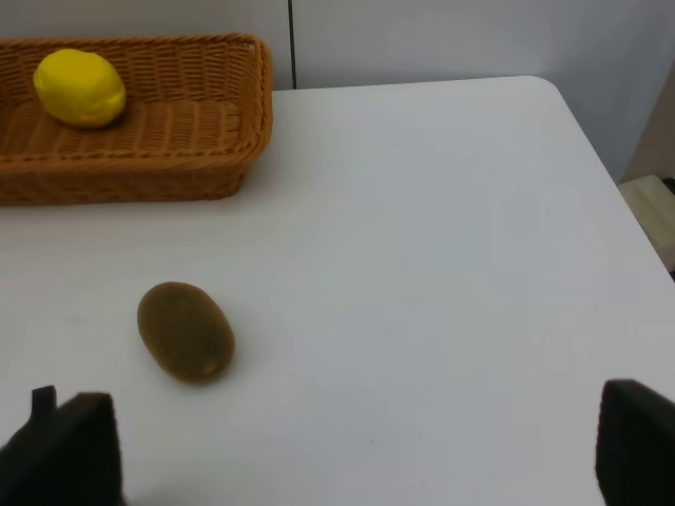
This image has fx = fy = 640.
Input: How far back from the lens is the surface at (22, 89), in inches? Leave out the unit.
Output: 25
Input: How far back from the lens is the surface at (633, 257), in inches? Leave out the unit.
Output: 20
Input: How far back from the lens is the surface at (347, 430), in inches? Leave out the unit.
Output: 16
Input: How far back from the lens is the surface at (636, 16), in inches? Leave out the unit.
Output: 26
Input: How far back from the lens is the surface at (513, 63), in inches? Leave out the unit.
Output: 27
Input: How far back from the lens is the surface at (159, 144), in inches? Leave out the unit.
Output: 24
